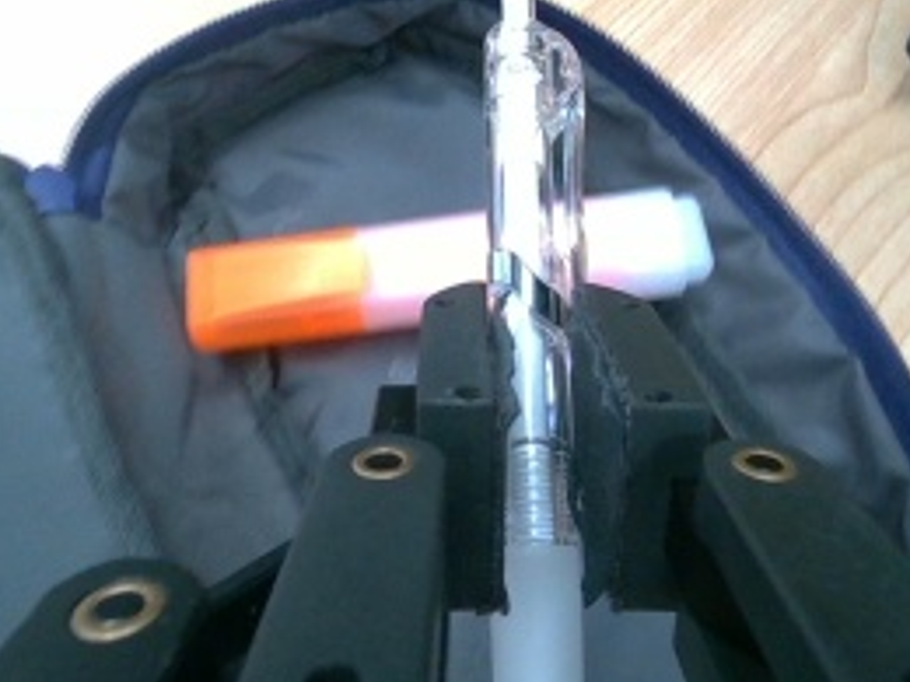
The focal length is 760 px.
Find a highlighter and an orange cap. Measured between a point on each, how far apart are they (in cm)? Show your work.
Highlighter: pixel (337, 281), depth ≈ 17.2 cm
Orange cap: pixel (274, 288), depth ≈ 17.2 cm
Difference across the image ≈ 1.4 cm
Depth difference = 17.2 − 17.2 = 0.0 cm
Distance = √(difference across the image² + depth difference²) = √(1.4² + 0.0²) = 1.4 cm
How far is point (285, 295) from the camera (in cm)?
17.2
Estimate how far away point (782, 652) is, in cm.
5.9
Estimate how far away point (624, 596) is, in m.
0.088
